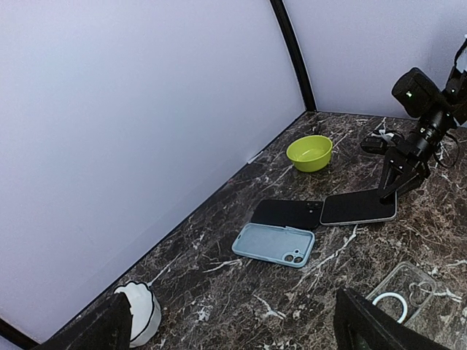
From the middle of the image, which direction, left or right, should a sideways sweep go so that it meets the phone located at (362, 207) on its way to the border?
Answer: right
Swinging the camera right or left: which one points it more at the phone?
Answer: right
